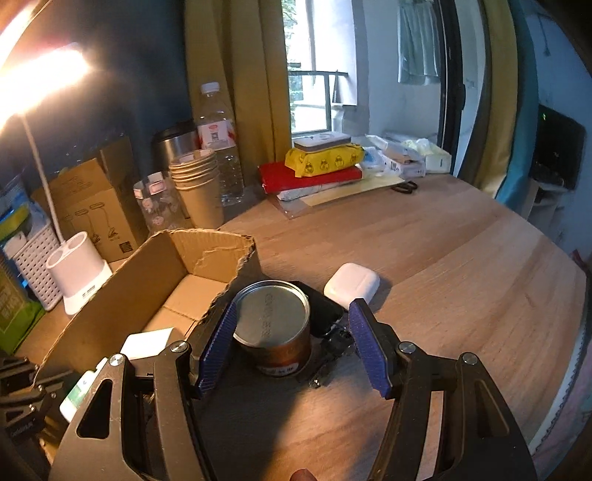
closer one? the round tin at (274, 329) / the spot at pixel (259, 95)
round tin at (274, 329)
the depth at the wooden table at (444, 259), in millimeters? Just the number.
242
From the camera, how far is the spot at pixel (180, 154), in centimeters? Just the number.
32.0
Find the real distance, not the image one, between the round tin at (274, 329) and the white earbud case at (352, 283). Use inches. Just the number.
4.0
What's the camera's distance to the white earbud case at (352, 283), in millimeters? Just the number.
209
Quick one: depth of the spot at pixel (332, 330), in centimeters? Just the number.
18.4
